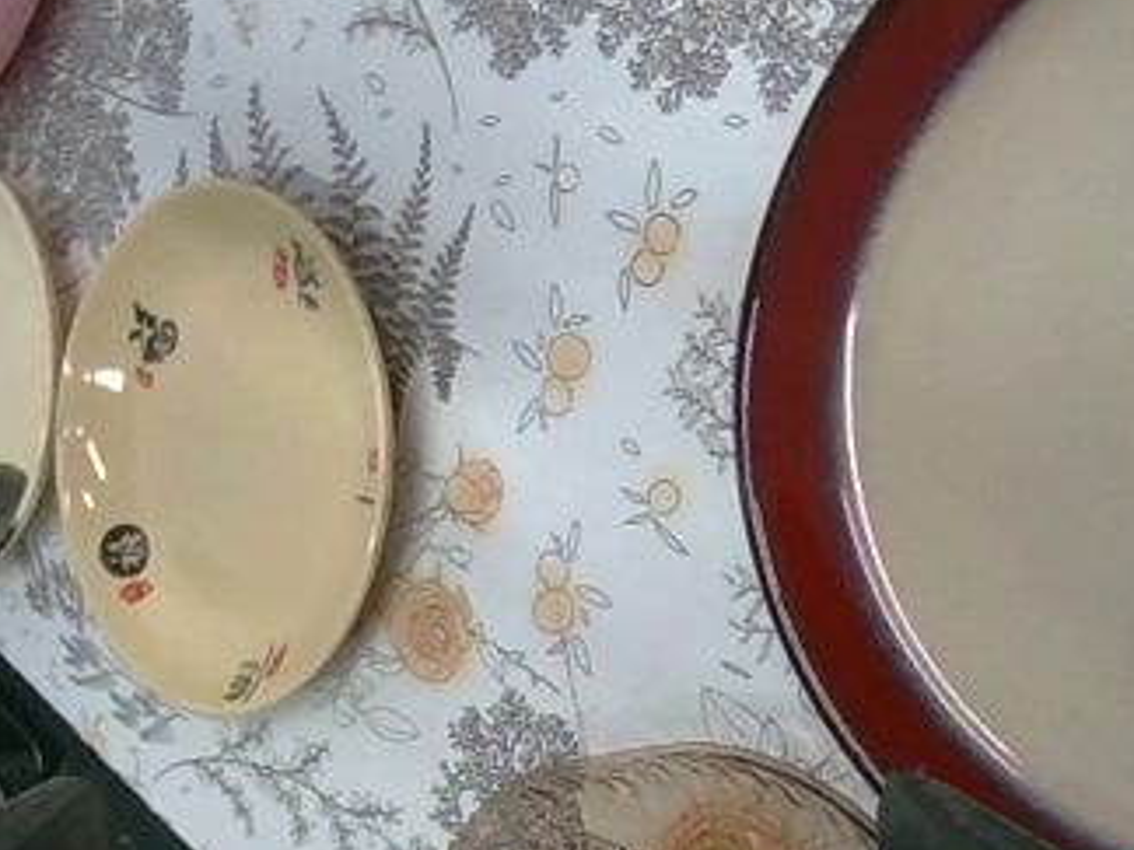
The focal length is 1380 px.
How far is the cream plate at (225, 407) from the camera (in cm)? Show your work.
Actual span ≈ 14.9 cm
Edge pixels: (224, 183), (224, 715)
Apparent span = 715 - 183 = 532 px
Distance from the camera = focal length * actual span / apparent span = 1380 * 14.9 / 532 = 38.7 cm
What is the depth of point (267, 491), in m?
0.40
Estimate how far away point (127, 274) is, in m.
0.42
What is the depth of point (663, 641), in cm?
31.5
